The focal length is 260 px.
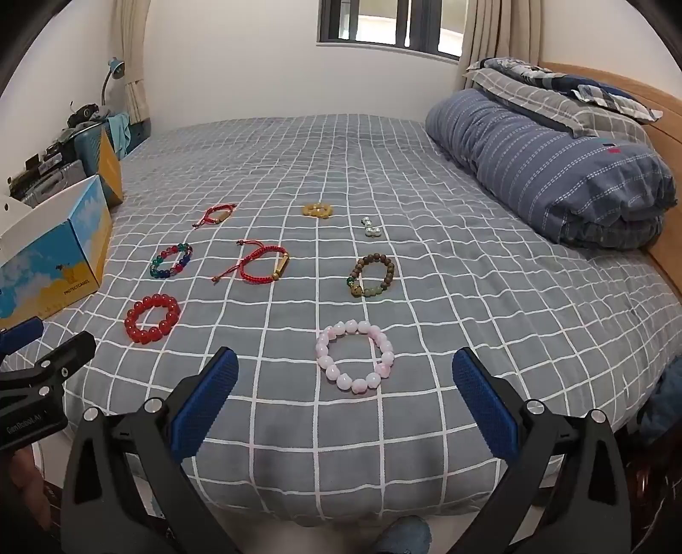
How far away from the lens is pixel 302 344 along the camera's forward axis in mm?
224

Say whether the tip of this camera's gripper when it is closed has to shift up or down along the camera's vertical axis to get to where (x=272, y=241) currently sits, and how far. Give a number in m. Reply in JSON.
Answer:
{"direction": "up", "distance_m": 0.084}

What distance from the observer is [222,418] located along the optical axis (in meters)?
0.16

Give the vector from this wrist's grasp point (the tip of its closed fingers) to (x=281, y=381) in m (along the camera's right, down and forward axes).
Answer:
(-0.054, 0.046, 0.063)

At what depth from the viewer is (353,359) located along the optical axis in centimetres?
21.5

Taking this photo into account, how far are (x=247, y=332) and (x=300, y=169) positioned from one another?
52.0 cm

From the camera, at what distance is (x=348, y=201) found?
18.24 inches

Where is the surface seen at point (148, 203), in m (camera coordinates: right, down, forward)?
(-0.460, -0.172, 0.459)

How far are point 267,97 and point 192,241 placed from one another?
1.09 m

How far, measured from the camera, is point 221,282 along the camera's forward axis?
276mm

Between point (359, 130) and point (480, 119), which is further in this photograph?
point (359, 130)

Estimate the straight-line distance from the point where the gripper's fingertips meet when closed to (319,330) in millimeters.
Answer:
116

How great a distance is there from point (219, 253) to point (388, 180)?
16.79 inches

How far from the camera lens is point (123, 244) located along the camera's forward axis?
32.1 centimetres

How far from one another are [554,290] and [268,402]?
1.231ft

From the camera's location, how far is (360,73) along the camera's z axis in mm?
964

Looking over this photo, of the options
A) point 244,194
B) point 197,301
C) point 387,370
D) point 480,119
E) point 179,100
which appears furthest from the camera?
point 179,100

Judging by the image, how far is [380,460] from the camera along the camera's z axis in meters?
0.15

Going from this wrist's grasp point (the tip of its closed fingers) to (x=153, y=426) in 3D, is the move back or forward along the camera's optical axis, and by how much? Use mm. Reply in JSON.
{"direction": "back", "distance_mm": 78}

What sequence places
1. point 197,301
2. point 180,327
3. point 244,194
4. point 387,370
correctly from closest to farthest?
1. point 387,370
2. point 180,327
3. point 197,301
4. point 244,194

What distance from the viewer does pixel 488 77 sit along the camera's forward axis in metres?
0.61

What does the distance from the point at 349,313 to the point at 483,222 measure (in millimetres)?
312

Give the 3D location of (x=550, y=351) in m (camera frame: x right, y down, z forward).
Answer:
(0.220, 0.081, 0.214)

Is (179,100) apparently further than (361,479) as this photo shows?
Yes

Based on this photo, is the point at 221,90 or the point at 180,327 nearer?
the point at 180,327

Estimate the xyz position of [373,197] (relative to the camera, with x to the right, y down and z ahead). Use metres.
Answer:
(0.048, -0.154, 0.488)

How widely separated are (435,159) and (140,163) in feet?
3.86
